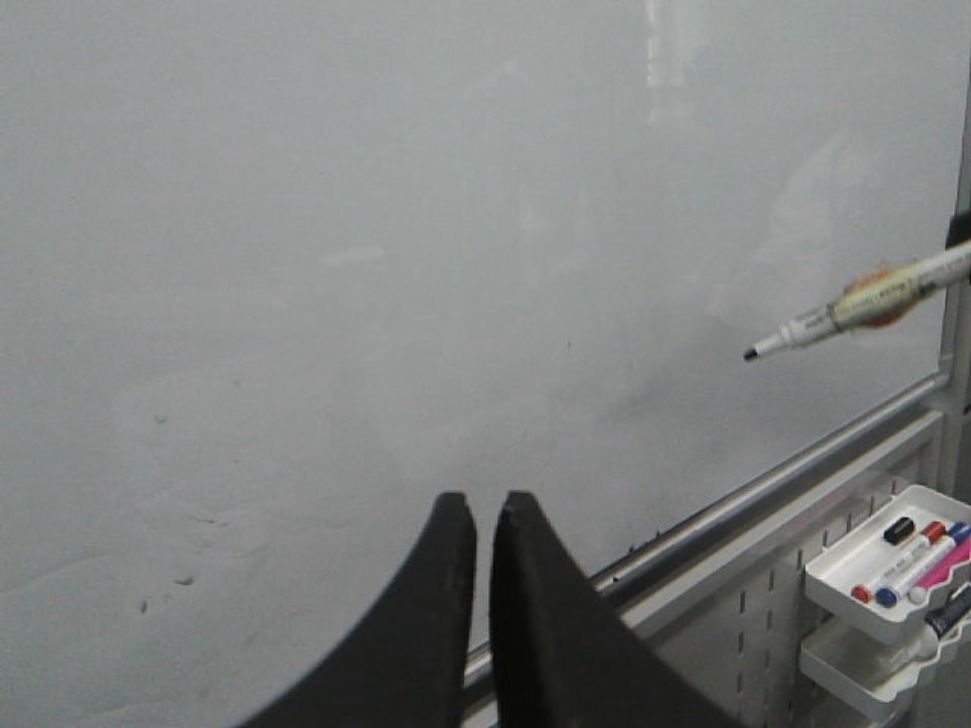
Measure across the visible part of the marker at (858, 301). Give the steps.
Actual span ≈ 2.3 cm
Endpoints: (850, 285), (871, 327)
Apparent span = √((871 − 850)² + (327 − 285)²) = 47 px
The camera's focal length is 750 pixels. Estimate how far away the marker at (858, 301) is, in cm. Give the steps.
Depth = focal length × actual span ÷ apparent span = 750 × 2.3 ÷ 47 = 36.7 cm
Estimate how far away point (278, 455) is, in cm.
32.7
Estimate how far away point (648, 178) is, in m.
0.429
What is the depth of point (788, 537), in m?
0.612
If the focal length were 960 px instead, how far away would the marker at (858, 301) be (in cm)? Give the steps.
Depth = focal length × actual span ÷ apparent span = 960 × 2.3 ÷ 47 = 47.0 cm
